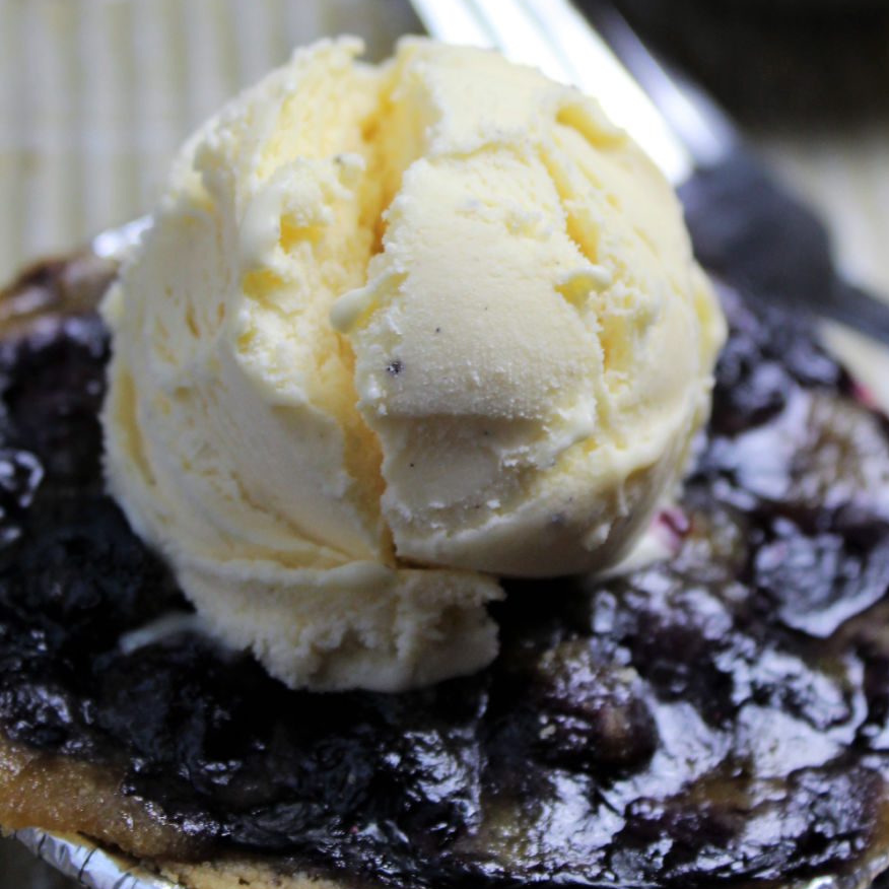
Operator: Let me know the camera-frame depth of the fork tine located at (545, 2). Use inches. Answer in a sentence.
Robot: I'd estimate 13.7 in.
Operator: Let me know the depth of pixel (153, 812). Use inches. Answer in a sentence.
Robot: I'd estimate 9.6 in.
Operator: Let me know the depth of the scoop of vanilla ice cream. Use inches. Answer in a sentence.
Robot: I'd estimate 9.7 in.
